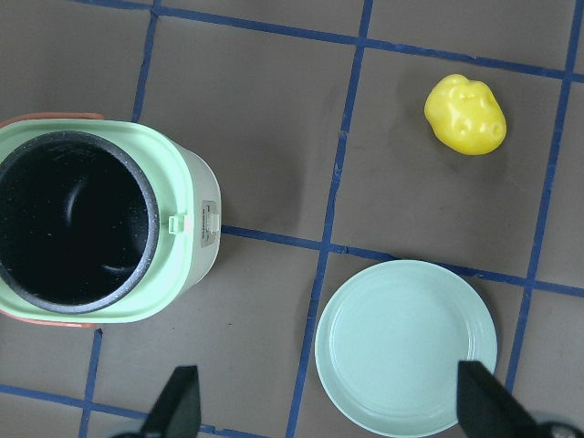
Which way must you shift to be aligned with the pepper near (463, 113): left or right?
Right
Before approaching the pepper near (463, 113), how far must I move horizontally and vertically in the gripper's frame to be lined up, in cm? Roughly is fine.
Right 16 centimeters / up 14 centimeters
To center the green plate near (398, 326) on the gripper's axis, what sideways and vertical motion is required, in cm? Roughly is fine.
Right 11 centimeters / down 10 centimeters
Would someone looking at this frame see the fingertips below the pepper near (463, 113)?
Yes
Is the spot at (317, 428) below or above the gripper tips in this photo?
Below
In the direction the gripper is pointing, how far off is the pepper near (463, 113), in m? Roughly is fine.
0.29 meters
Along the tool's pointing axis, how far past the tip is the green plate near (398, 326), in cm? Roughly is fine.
32 centimeters
